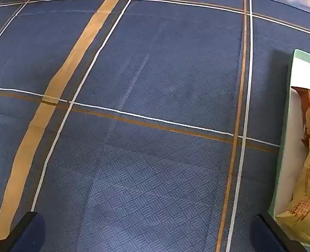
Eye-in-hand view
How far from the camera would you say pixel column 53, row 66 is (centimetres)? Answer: 31.7
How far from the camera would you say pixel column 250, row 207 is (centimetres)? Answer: 21.4
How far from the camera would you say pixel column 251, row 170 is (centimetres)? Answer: 23.2
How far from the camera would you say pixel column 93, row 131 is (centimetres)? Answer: 26.3
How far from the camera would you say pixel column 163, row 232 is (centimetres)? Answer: 20.9
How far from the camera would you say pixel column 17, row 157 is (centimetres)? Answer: 25.4
